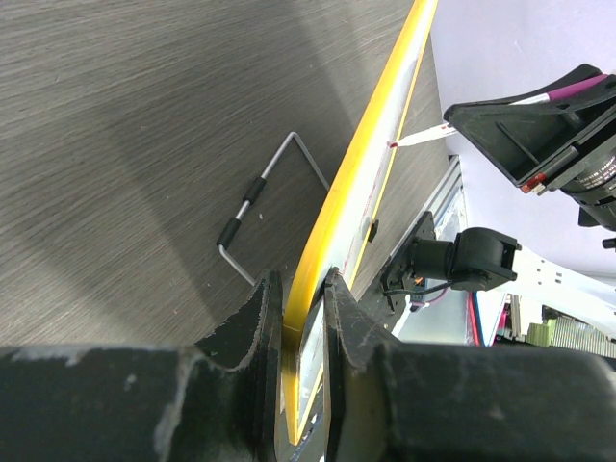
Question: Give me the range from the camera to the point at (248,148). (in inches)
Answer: approx. 12.9 inches

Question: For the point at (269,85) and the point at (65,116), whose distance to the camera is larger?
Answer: the point at (269,85)

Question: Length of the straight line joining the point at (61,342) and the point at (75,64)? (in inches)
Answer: approx. 6.4 inches

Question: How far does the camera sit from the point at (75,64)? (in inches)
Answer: approx. 8.6 inches

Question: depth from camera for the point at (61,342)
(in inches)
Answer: approx. 8.7 inches

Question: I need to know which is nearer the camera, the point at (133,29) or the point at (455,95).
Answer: the point at (133,29)

